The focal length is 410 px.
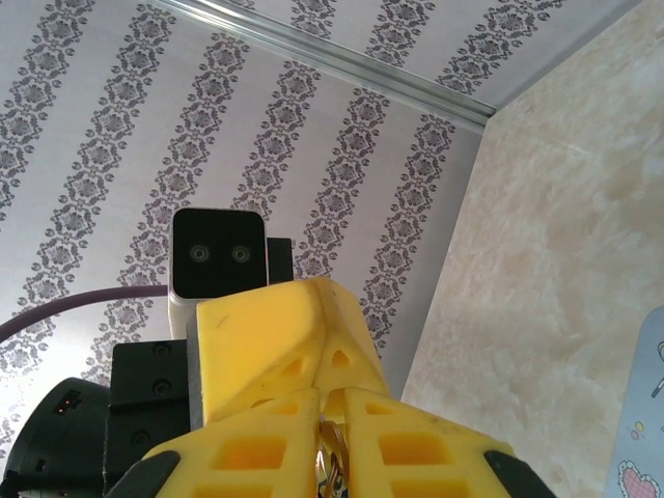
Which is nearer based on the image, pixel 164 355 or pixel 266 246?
pixel 164 355

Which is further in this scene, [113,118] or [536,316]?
[113,118]

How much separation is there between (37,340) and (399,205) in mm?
652

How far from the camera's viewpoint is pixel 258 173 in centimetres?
71.4

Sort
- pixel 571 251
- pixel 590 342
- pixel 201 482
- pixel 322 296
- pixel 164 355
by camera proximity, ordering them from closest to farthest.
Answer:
pixel 201 482
pixel 322 296
pixel 164 355
pixel 590 342
pixel 571 251

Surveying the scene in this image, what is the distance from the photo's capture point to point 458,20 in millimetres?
565

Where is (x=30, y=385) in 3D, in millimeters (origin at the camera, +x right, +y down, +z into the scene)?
(-491, 215, 657)

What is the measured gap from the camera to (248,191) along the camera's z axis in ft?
2.33

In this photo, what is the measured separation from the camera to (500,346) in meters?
0.43

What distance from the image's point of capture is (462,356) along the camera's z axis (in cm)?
51.0

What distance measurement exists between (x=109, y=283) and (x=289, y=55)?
0.50 meters

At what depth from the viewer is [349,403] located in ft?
0.27

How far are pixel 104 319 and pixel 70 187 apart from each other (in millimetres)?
227

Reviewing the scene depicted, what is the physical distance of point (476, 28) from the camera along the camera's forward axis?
568 millimetres

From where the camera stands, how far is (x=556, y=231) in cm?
40.6

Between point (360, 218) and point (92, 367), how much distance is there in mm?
517

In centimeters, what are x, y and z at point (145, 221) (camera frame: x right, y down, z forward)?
(-31.5, -5.4, 68.7)

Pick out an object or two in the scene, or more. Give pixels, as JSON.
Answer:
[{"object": "key", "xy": [334, 472]}]
